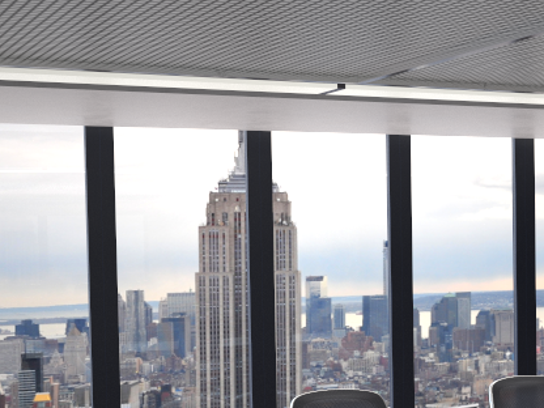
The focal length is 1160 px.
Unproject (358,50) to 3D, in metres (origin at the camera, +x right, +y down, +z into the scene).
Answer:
(0.25, -0.43, 3.32)

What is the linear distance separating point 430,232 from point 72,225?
9.08 feet

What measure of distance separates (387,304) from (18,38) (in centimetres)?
593

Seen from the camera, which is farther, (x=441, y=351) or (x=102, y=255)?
(x=441, y=351)

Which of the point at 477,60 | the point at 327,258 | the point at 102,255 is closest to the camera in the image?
the point at 477,60

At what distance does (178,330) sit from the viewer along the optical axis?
802cm

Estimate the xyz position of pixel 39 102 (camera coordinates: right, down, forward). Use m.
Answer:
(-1.23, -0.53, 6.34)

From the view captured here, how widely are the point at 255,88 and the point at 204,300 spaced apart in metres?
3.20

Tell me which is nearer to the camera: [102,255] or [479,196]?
[102,255]

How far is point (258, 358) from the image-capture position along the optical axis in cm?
824

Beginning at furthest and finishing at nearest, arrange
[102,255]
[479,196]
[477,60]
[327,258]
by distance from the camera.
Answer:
[479,196] → [327,258] → [102,255] → [477,60]

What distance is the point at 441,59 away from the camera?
11.0ft

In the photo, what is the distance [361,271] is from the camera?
8615mm

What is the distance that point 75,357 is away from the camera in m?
7.73

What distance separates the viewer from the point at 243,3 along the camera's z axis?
2655 millimetres

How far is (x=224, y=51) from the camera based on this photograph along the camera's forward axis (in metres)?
3.32

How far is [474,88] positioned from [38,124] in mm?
4287

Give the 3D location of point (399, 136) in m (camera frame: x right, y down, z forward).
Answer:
(0.96, -0.51, 8.77)

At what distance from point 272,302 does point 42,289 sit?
1.64 m

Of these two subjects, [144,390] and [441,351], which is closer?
[144,390]

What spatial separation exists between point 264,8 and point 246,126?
198 inches

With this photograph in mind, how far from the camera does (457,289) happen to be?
8.95m

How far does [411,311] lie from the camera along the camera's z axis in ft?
28.7
